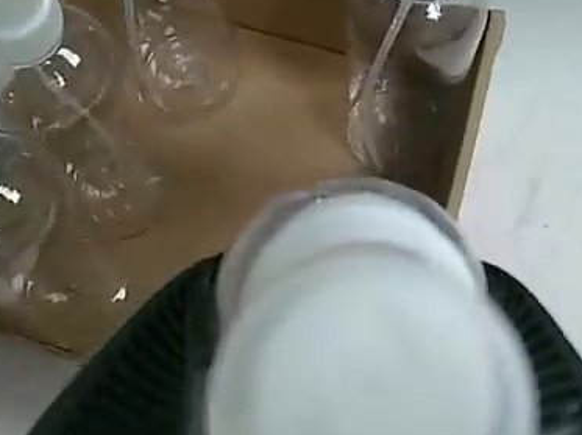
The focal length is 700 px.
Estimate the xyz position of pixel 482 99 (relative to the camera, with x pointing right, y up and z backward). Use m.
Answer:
(0.064, 0.040, -0.231)

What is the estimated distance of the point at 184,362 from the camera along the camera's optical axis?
109 millimetres

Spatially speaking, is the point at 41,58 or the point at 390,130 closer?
the point at 41,58

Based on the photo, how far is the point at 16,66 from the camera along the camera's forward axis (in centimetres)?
17.2

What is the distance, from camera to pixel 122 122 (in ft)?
0.958

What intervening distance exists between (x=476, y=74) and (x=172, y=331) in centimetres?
15.8

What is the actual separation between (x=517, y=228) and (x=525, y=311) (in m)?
0.162

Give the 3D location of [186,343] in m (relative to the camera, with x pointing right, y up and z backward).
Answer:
(-0.016, -0.020, -0.112)

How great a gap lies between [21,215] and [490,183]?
0.578ft

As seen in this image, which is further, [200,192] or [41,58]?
[200,192]

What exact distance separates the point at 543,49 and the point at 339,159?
10.6 cm

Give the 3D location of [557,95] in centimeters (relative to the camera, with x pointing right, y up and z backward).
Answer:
(11.4, 5.2, -29.2)

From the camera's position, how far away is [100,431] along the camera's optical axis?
9.3cm

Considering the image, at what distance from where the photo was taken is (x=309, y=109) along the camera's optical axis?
0.295 m

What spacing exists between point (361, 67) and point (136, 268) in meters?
0.114

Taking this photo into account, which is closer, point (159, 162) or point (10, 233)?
point (10, 233)

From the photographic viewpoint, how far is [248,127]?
0.957ft

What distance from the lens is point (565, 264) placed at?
0.265 m

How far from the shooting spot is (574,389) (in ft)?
0.317

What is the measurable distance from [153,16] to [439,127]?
110mm

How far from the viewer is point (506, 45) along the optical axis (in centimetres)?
30.3
